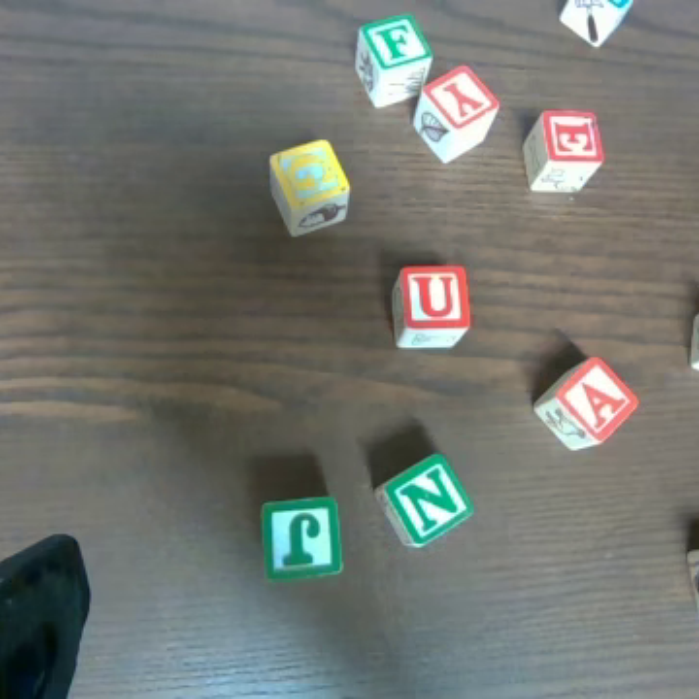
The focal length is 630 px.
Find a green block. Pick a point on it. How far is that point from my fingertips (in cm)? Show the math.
Where the fingertips would meet: pixel (382, 574), depth ≈ 9.5 cm
Green block: pixel (299, 521), depth ≈ 25.3 cm
Forward = object depth − fingertip depth = 25.3 − 9.5 = 15.8 cm
Right of the fingertips ≈ -3.5 cm
Down from the fingertips ≈ 3.5 cm
Distance = √(forward² + right² + down²) = √(15.8² + (-3.5)² + 3.5²) = 16.6 cm
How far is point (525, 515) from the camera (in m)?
0.30
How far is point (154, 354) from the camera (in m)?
0.29
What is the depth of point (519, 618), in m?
0.28
